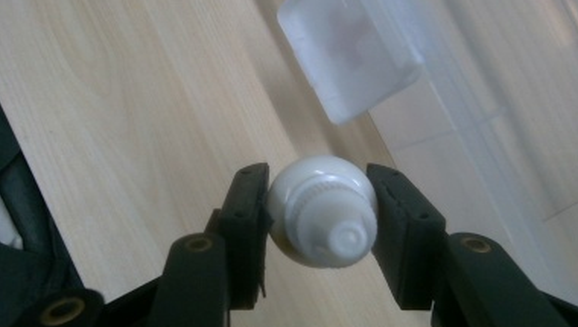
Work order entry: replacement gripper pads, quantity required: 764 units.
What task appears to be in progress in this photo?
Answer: A gripper appears to be grasping or moving a small white bottle-like object above a surface.
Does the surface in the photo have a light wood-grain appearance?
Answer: Yes, it does.
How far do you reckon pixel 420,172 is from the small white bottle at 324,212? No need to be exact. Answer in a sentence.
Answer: I get 17 cm.
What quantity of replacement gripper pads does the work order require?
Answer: 764 units
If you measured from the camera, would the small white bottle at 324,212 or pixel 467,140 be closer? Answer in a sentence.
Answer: I'd say the small white bottle at 324,212.
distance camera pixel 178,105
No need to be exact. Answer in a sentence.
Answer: Pixel 178,105 sits about 22 cm away.
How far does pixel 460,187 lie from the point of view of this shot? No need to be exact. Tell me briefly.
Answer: Somewhere near 23 cm.
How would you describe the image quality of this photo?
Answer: The image is somewhat soft and grainy, with limited fine detail.
